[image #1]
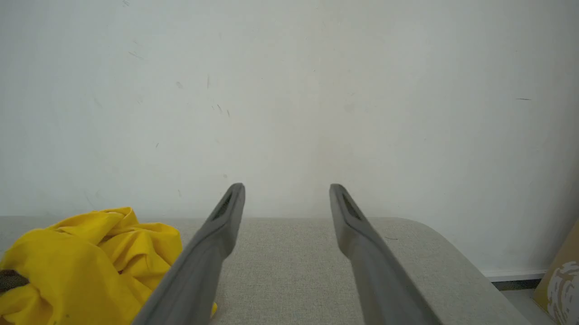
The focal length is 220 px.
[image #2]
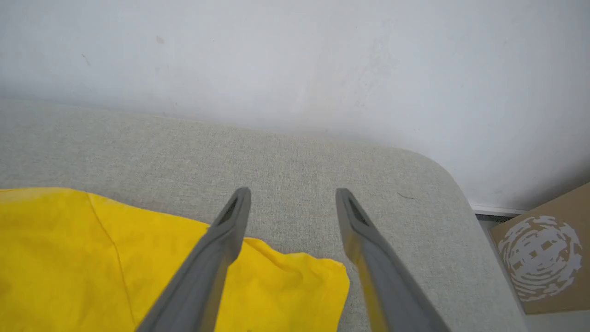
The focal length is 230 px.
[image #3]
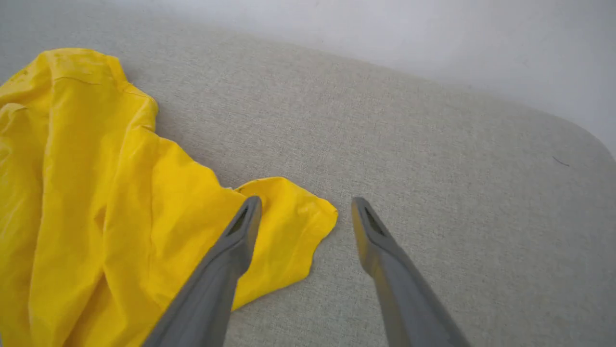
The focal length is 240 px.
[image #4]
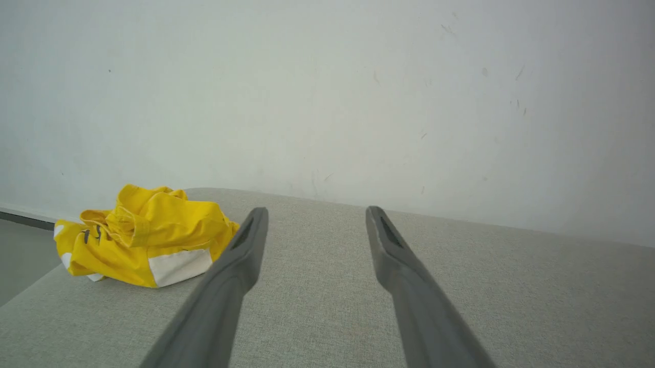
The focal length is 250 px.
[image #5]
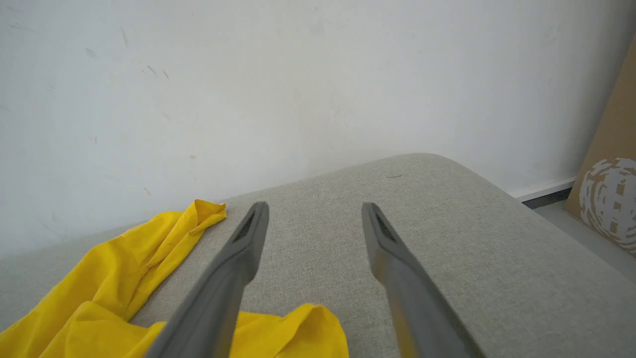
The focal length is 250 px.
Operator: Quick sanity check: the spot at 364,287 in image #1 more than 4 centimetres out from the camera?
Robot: Yep
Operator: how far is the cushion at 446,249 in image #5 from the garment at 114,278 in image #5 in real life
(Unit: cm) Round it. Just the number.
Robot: 31
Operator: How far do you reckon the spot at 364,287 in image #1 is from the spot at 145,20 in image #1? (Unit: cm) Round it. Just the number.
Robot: 57
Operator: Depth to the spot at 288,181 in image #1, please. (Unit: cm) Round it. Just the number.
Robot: 54
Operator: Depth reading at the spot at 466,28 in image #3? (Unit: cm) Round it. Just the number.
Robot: 33
